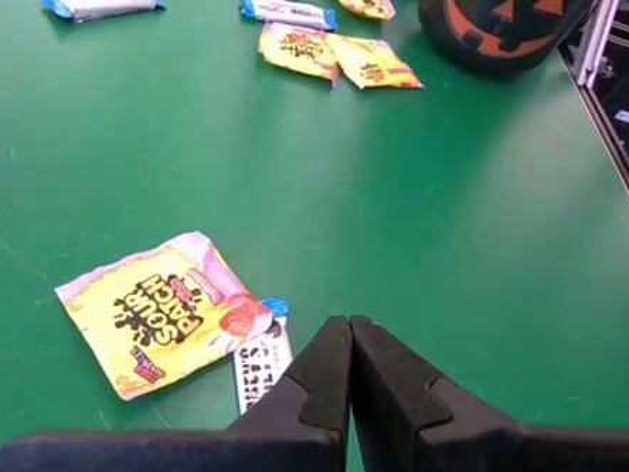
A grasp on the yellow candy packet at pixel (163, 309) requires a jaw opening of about 77 mm.
